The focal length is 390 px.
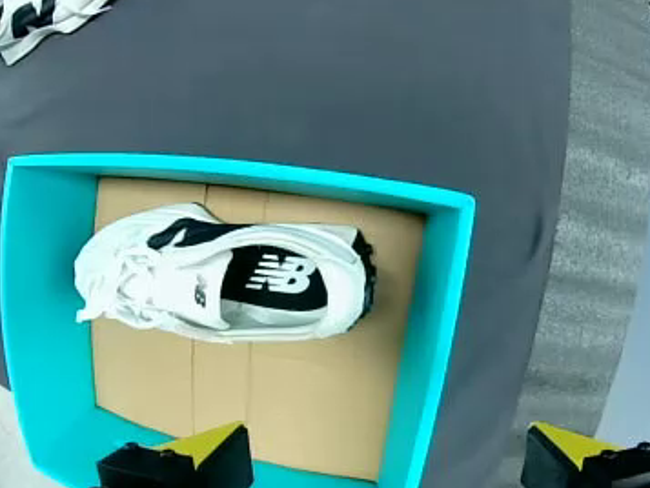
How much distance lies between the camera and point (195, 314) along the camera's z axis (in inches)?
10.22

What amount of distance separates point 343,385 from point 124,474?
30.8cm

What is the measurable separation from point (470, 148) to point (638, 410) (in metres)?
0.46

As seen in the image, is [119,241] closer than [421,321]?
No

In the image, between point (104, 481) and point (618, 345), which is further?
point (618, 345)

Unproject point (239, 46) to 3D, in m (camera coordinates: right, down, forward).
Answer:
(-0.095, -0.205, 0.357)

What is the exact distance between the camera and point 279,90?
353mm

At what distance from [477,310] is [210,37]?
0.40m

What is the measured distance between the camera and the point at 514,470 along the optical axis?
34.4 centimetres

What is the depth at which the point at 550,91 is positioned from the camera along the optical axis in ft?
1.05

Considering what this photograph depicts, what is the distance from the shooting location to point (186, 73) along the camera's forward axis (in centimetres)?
36.5

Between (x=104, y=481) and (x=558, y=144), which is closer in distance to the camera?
(x=104, y=481)

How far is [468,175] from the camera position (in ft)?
1.10

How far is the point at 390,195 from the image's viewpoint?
220 millimetres

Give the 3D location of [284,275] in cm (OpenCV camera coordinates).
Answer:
(-3.2, 2.5, 30.6)

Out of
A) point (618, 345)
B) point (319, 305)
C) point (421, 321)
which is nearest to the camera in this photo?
point (421, 321)

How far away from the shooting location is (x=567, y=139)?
321 millimetres

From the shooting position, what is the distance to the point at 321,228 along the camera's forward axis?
0.32m

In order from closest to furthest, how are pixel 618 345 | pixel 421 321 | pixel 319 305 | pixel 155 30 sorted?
pixel 421 321 → pixel 319 305 → pixel 618 345 → pixel 155 30

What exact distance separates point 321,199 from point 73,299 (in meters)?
0.29

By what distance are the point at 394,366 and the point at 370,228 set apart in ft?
0.43

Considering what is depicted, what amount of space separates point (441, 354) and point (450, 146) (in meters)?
0.21

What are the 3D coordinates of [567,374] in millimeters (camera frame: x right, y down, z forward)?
(255, 136, 333)
